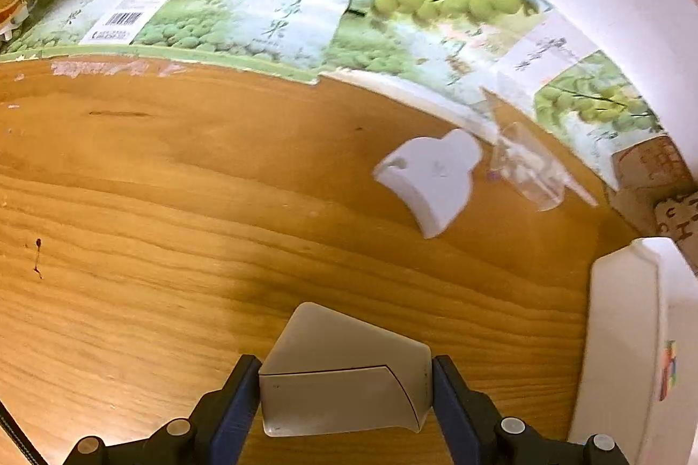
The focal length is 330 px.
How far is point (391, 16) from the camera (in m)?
0.223
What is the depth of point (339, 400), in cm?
10.1
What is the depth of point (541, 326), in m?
0.222
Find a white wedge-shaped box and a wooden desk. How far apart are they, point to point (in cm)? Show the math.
White wedge-shaped box: pixel (342, 381), depth ≈ 10.1 cm
Wooden desk: pixel (154, 241), depth ≈ 15.6 cm
Difference in the image plane ≈ 11.4 cm
Depth difference = 15.6 - 10.1 = 5.5 cm
Distance = √(difference in the image plane² + depth difference²) = √(11.4² + 5.5²) = 12.7 cm
